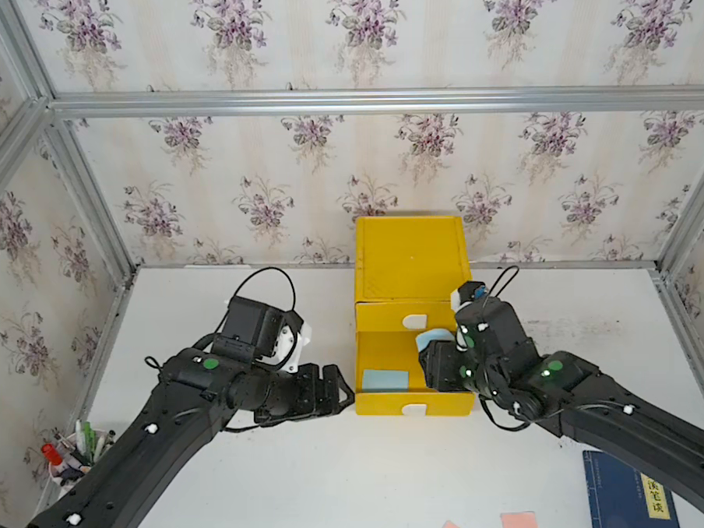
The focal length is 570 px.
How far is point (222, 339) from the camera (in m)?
0.634
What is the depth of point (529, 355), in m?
0.648
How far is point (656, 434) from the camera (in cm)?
51.6
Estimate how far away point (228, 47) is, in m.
0.920
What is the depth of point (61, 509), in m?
0.440
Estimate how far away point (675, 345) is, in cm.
111.9
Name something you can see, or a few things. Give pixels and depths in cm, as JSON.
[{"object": "pink pen holder cup", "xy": [66, 455], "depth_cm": 83.4}]
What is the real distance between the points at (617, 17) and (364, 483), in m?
0.846
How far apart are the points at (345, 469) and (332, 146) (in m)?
0.585
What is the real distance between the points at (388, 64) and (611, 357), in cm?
67.7
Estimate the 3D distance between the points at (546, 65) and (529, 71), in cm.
2.9
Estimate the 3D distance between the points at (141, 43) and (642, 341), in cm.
104.3
